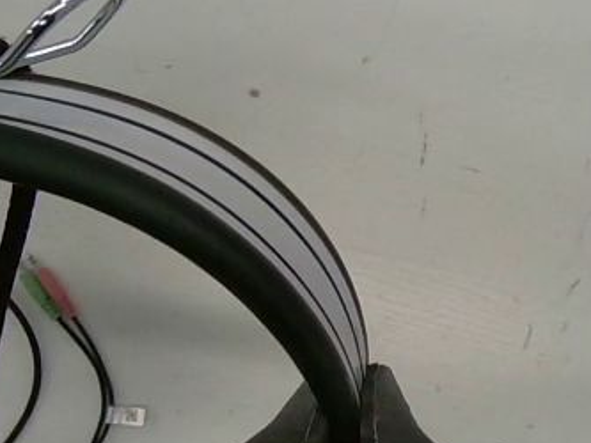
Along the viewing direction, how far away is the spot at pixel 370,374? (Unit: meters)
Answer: 0.131
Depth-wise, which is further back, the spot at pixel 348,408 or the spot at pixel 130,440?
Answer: spot at pixel 130,440
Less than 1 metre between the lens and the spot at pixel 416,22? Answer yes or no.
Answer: yes
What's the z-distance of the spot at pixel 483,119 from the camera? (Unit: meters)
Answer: 0.443
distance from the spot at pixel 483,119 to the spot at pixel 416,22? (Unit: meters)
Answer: 0.077
